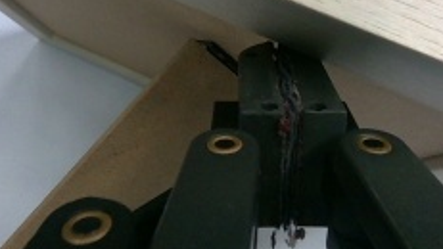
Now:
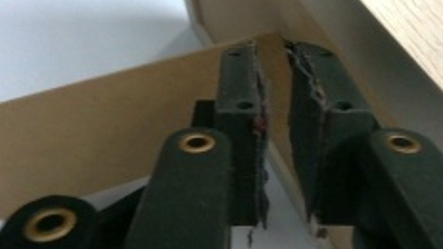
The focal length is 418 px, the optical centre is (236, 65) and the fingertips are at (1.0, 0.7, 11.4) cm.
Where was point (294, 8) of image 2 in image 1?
[195, 14]
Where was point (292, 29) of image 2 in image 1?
[205, 32]
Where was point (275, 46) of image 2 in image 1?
[197, 51]
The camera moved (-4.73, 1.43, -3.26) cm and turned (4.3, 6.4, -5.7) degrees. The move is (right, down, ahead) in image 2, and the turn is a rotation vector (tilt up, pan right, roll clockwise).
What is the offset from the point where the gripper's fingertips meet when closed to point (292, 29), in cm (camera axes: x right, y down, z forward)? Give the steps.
In image 1: (205, 32)
Lens distortion: small
Corrected for the turn = (205, 32) rotated by (-4.3, -6.4, 5.7) degrees = (160, 58)
Disparity in x = 160 − 292 = -132 px
Pixels from centre = 160 − 236 = -76 px
Depth = (focal length × move right − pixels from centre × move ahead) / disparity = (418 × (-4.73) − (-76) × (-3.26)) / (-132) = (-1977.14 − 247.76) / (-132) = -2224.9 / (-132) = 16.9 cm
Right of the camera = (x − centre x) × depth / focal length = (292 − 236) × 16.9 / 418 = 2.3 cm
Down from the camera = (y − centre y) × depth / focal length = (29 − 65) × 16.9 / 418 = -1.5 cm
Offset = (right, down, depth) − fingertips = (2.3, -1.5, 16.9) − (1.0, 0.7, 11.4) = (1.3, -2.2, 5.5) cm
Is that point where the fingertips would close? no
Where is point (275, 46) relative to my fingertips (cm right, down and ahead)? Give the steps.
In image 1: (197, 51)
Lens distortion: small
Corrected for the turn = (197, 51) rotated by (-4.3, -6.4, 5.7) degrees = (149, 76)
Disparity in x = 149 − 275 = -126 px
Pixels from centre = 149 − 236 = -87 px
Depth = (focal length × move right − pixels from centre × move ahead) / disparity = (418 × (-4.73) − (-87) × (-3.26)) / (-126) = (-1977.14 − 283.62) / (-126) = -2260.76 / (-126) = 17.9 cm
Right of the camera = (x − centre x) × depth / focal length = (275 − 236) × 17.9 / 418 = 1.7 cm
Down from the camera = (y − centre y) × depth / focal length = (46 − 65) × 17.9 / 418 = -0.8 cm
Offset = (right, down, depth) − fingertips = (1.7, -0.8, 17.9) − (1.0, 0.7, 11.4) = (0.7, -1.5, 6.5) cm
Is that point where the fingertips would close? no
